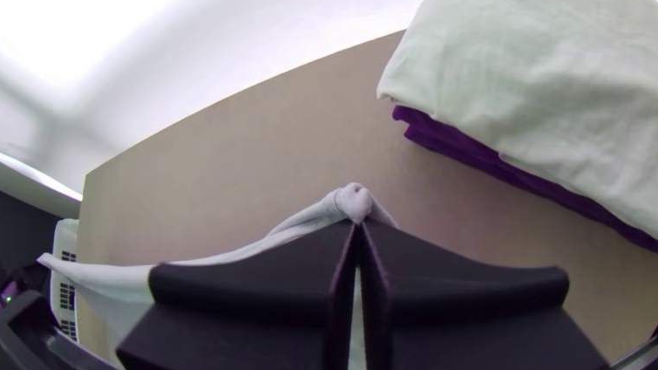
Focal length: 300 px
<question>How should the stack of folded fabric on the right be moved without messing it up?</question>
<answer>Support it from underneath, keeping it level.</answer>
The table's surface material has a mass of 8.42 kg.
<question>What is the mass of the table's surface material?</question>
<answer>The table's surface material has a mass of 8.42 kg.</answer>
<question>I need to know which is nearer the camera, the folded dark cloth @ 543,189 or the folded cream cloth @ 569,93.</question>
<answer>The folded cream cloth</answer>
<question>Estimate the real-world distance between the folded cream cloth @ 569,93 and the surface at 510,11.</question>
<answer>6.7 centimetres</answer>
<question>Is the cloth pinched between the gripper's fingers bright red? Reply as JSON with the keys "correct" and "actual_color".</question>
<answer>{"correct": false, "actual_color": "white"}</answer>
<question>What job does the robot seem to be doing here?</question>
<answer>Folding laundry</answer>
